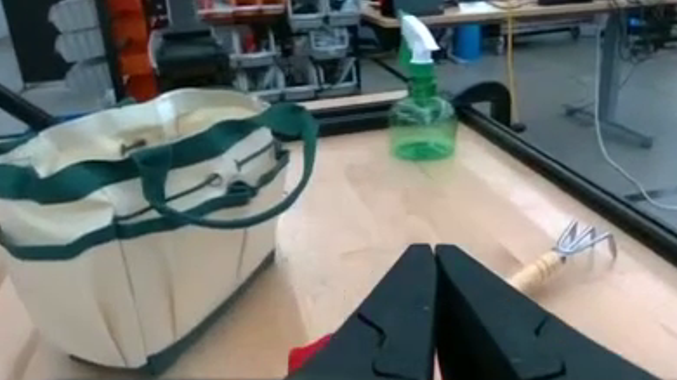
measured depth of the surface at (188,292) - 38.2 centimeters
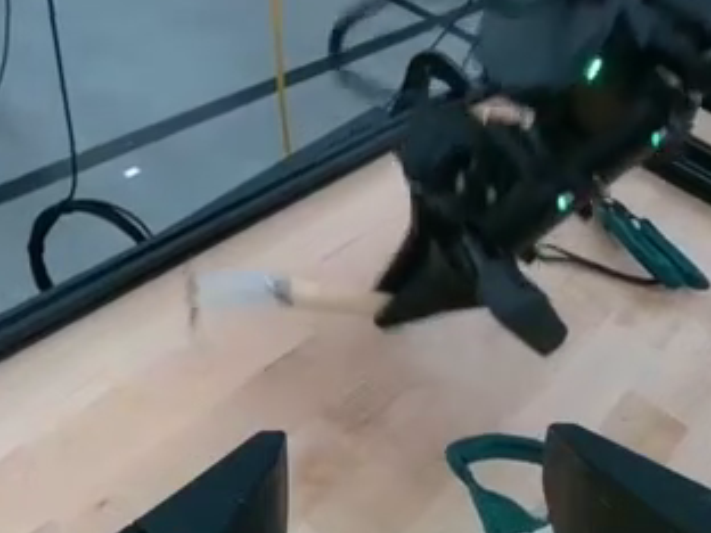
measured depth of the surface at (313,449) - 45.5 centimeters
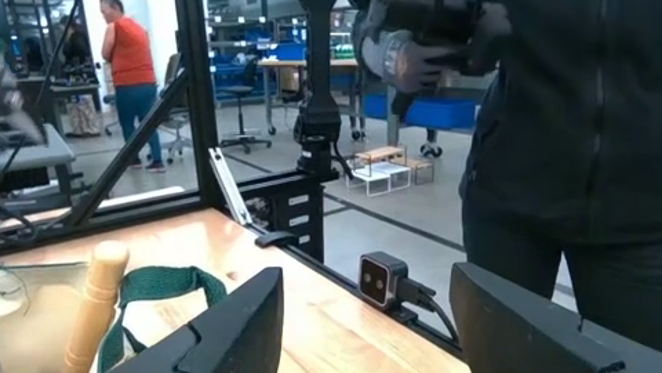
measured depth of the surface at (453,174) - 413.9 centimeters
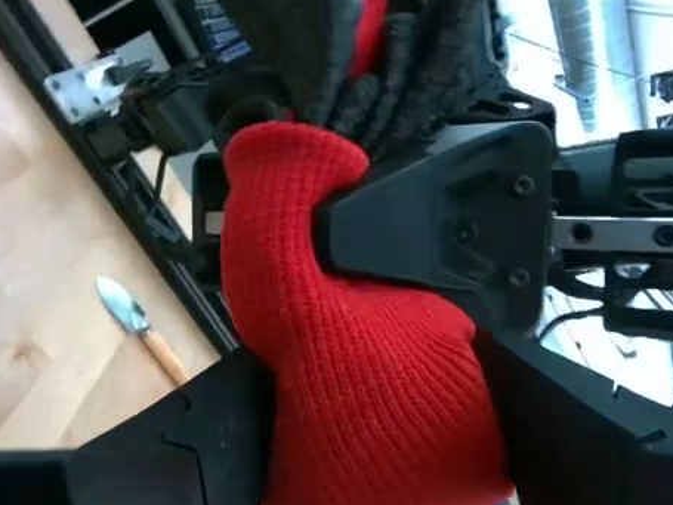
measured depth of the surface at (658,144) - 13.4 centimeters
